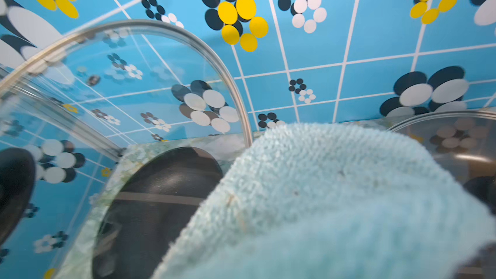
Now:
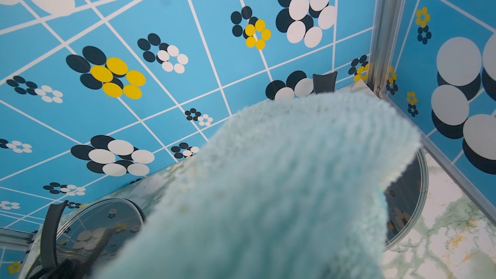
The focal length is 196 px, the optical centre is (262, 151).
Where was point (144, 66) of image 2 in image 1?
[273, 14]
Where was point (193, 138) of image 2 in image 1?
[284, 111]
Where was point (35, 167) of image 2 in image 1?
[140, 94]
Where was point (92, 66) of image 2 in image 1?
[222, 1]
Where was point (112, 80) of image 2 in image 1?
[234, 24]
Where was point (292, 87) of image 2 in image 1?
[434, 87]
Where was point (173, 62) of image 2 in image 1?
[308, 16]
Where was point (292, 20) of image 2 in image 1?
out of view
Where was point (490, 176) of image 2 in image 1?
out of view
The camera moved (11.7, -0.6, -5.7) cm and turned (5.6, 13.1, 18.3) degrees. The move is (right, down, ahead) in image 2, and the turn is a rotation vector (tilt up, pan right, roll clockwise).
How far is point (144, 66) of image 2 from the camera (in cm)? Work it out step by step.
Match in image 1: (273, 14)
Lens distortion: small, but non-square pixels can throw off triangulation
Estimated depth ≈ 39.1 cm
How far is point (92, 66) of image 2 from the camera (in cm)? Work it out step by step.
Match in image 1: (222, 1)
Lens distortion: small, but non-square pixels can throw off triangulation
Estimated depth ≈ 36.7 cm
